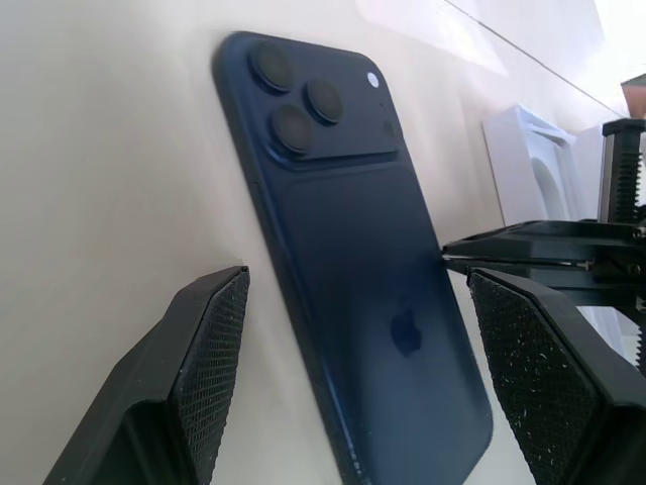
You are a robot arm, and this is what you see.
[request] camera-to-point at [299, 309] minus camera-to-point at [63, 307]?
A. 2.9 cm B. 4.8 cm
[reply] A.
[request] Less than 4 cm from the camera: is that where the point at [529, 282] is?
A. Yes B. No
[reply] B.
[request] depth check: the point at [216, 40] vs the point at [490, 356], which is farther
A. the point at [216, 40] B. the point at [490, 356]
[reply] A.
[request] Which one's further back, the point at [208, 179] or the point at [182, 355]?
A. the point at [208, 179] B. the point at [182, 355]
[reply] A.
